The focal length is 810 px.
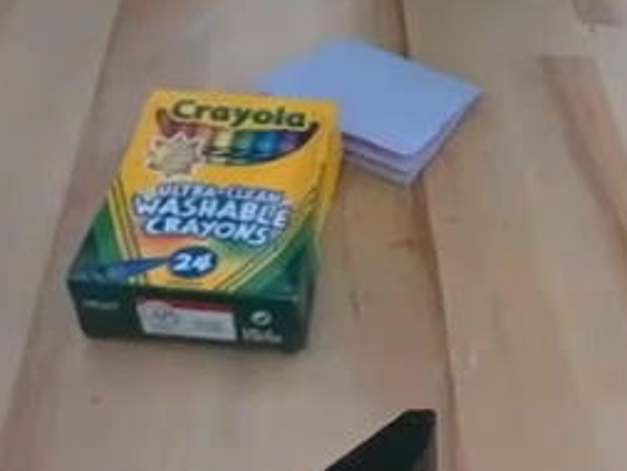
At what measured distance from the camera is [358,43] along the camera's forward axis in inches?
15.36

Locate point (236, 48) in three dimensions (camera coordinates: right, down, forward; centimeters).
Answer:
(-3.3, -8.6, 39.9)

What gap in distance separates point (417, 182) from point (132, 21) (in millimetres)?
169

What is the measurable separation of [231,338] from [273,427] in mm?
33

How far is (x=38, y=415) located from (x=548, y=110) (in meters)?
0.241

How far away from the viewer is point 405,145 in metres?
0.328

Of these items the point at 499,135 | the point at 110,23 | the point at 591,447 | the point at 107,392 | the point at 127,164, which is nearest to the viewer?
the point at 591,447

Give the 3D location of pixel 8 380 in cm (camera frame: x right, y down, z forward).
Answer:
(-9.2, 4.6, 27.4)

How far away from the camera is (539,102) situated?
367mm

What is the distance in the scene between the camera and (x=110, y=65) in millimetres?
392

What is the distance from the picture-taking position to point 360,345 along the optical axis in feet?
0.903

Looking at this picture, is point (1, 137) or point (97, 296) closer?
point (97, 296)

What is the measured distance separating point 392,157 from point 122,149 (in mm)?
108

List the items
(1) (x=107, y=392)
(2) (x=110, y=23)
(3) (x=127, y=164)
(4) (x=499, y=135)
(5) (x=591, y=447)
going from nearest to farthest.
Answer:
1. (5) (x=591, y=447)
2. (1) (x=107, y=392)
3. (3) (x=127, y=164)
4. (4) (x=499, y=135)
5. (2) (x=110, y=23)

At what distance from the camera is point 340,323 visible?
0.927 ft

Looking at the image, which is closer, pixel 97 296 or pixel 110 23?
pixel 97 296

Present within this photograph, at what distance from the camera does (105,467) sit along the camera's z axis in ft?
0.820

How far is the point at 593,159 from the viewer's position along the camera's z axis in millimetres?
338

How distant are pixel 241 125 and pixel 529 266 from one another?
0.120 m

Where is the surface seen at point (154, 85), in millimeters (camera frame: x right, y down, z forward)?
(-66, -64, 381)

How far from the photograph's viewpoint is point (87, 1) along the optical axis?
428 millimetres

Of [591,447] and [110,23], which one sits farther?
[110,23]

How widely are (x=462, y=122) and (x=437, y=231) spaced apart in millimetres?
70
